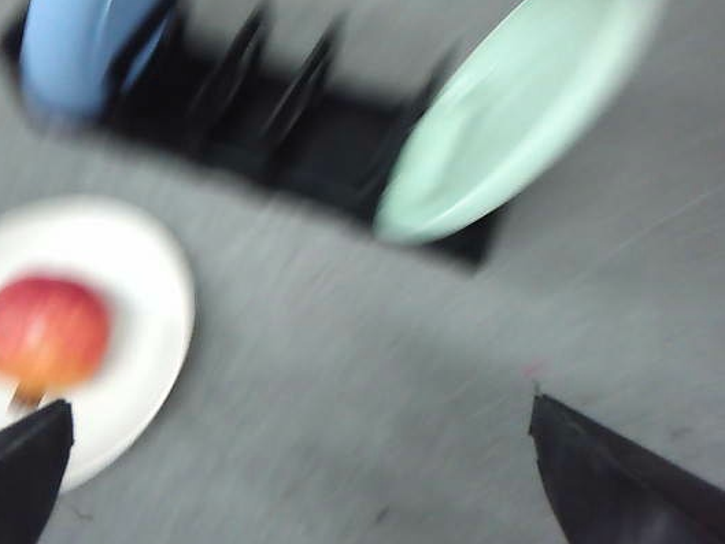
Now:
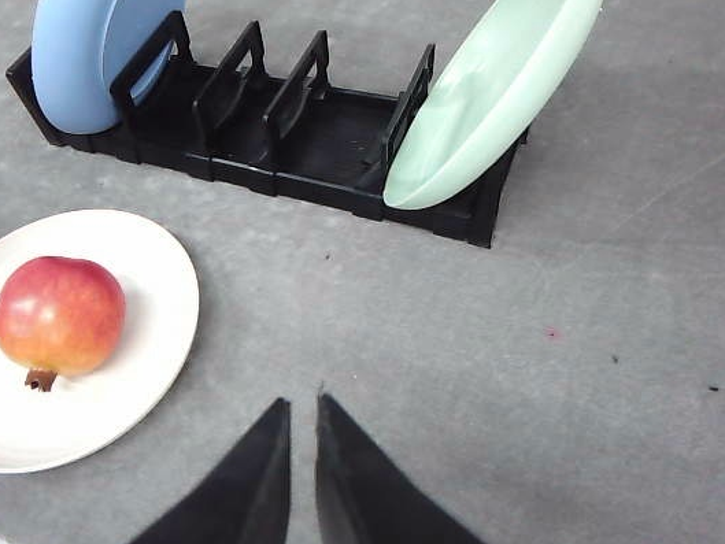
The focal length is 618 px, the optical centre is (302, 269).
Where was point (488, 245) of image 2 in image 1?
[479, 271]
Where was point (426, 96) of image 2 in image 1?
[431, 106]
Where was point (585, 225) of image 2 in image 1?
[575, 257]
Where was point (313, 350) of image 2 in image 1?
[300, 373]
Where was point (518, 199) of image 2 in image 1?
[511, 223]
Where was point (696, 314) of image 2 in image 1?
[673, 359]
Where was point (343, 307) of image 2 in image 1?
[331, 329]
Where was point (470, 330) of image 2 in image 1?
[455, 362]
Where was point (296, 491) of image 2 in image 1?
[279, 518]
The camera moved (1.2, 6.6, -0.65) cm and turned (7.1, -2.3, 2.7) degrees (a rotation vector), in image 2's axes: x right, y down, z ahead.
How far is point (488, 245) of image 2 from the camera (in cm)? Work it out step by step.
Match in image 1: (479, 271)
Lens distortion: small
Corrected for the turn = (479, 271) rotated by (-7.1, 2.3, -2.7) degrees = (509, 339)
Disparity in y = 339 - 245 = 94 px
Pixels from centre = 339 - 269 = 70 px
Depth = (focal length * move down - pixels from centre * move ahead) / disparity = (618 * 6.6 - 70 * (-0.65)) / 94 = (4078.8 - (-45.5)) / 94 = 4124.3 / 94 = 43.9 cm
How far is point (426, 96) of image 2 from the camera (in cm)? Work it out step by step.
Match in image 1: (431, 106)
Lens distortion: small
Corrected for the turn = (431, 106) rotated by (-7.1, 2.3, -2.7) degrees = (448, 178)
Disparity in y = 178 - 96 = 82 px
Pixels from centre = 178 - 269 = -91 px
Depth = (focal length * move down - pixels from centre * move ahead) / disparity = (618 * 6.6 - (-91) * (-0.65)) / 82 = (4078.8 - 59.15) / 82 = 4019.65 / 82 = 49.0 cm
